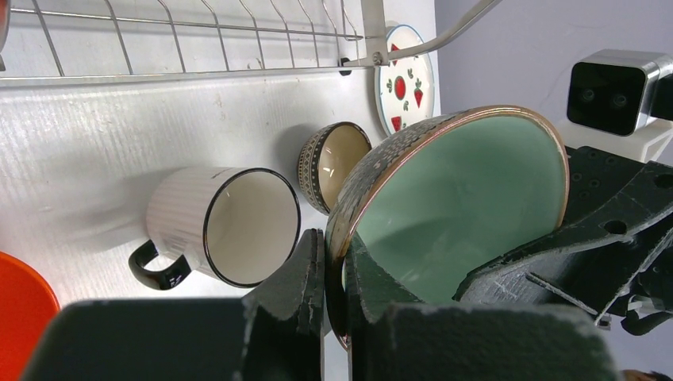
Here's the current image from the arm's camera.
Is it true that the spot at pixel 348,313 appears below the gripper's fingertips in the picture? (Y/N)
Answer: Y.
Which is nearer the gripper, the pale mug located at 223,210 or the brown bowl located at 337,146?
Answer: The pale mug.
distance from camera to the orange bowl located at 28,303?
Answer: 7.5 in.
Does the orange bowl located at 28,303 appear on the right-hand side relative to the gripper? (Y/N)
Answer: N.
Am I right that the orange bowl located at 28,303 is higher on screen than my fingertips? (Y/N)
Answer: N.
